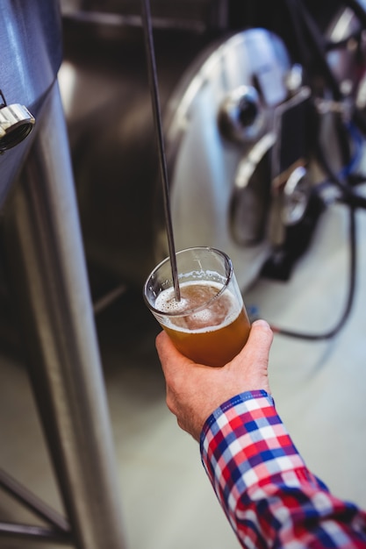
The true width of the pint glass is 3.1 inches.
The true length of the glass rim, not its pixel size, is 3.4 inches.
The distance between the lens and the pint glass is 29.8 inches.
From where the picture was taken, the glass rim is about 29.1 inches away.
